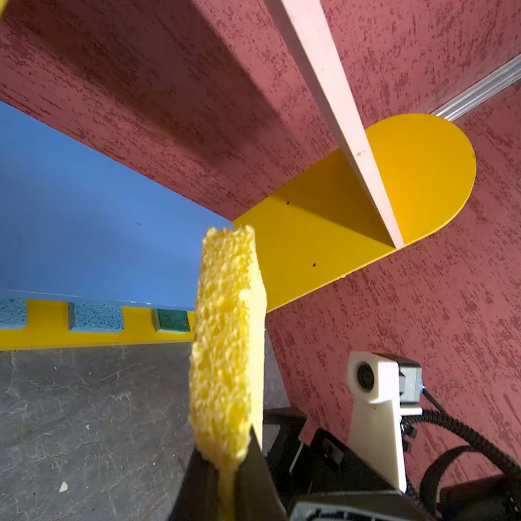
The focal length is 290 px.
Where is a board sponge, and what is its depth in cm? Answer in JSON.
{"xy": [227, 346], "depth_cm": 7.9}
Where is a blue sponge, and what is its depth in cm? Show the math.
Location: (91, 317)
Edge pixels: (68, 317), (123, 319)
Size in the image = sqrt((123 - 68)^2 + (319 - 317)^2) = 55 px
Physical size: about 7.6 cm
Distance from the camera = focal length * physical size / size in the image = 290 * 7.6 / 55 = 40.1 cm
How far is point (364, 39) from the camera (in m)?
0.522
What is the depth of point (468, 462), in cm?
61.0
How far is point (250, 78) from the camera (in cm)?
52.9
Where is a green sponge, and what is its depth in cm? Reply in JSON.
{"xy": [169, 321], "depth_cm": 52.1}
